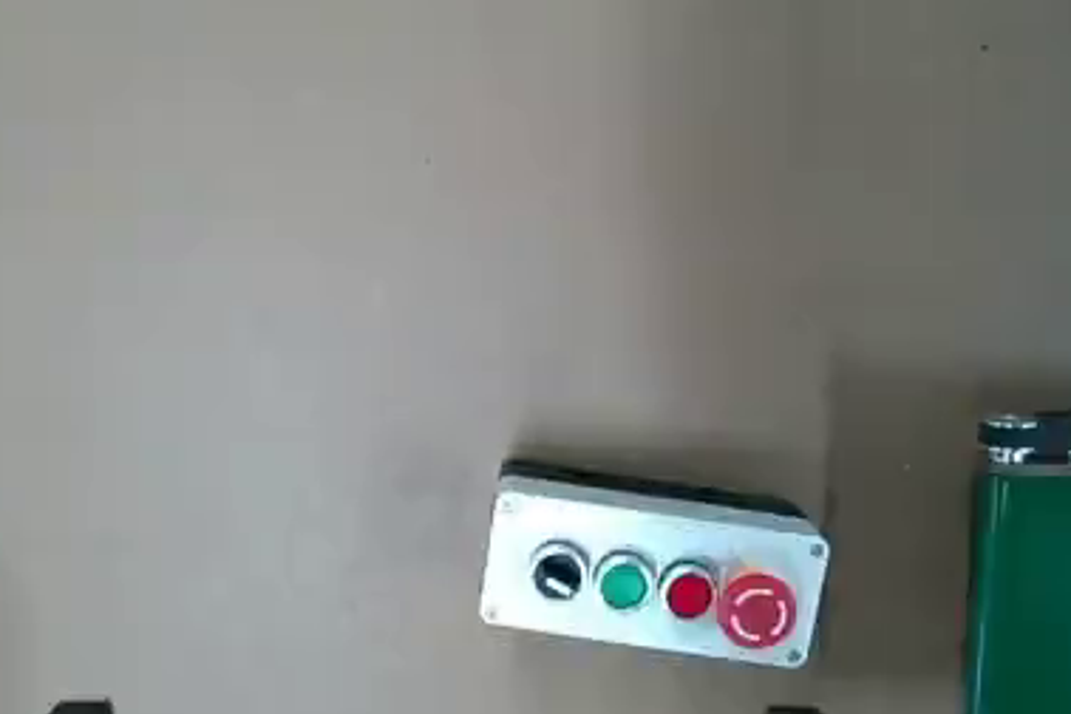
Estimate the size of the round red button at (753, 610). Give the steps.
Real size ≈ 3.7 cm
Opposite edges: (718, 610), (794, 610)
Apparent size = 794 − 718 = 76 px
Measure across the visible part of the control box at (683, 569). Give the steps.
Real size ≈ 16.8 cm
Opposite edges: (490, 542), (819, 588)
Apparent size = √((819 − 490)² + (588 − 542)²) = 332 px
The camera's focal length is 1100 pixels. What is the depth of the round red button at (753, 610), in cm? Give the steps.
Distance from the camera = focal length × real size ÷ apparent size = 1100 × 3.7 ÷ 76 = 53.6 cm
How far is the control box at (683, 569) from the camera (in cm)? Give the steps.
Distance from the camera = focal length × real size ÷ apparent size = 1100 × 16.8 ÷ 332 = 55.7 cm
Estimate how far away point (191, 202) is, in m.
0.59
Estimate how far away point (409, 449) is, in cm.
61.7
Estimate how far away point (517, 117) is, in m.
0.58
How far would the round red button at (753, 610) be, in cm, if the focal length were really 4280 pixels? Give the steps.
Distance from the camera = focal length × real size ÷ apparent size = 4280 × 3.7 ÷ 76 = 208.4 cm
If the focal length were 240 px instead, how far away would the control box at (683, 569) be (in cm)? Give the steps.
Distance from the camera = focal length × real size ÷ apparent size = 240 × 16.8 ÷ 332 = 12.1 cm
